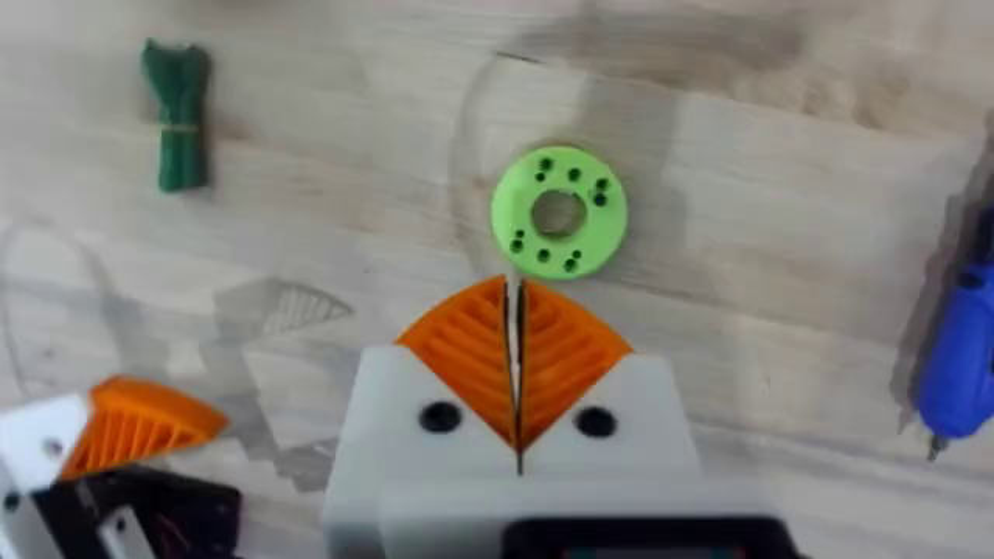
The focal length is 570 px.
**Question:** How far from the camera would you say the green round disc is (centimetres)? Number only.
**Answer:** 37.9

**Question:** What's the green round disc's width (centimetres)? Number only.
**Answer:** 8.8

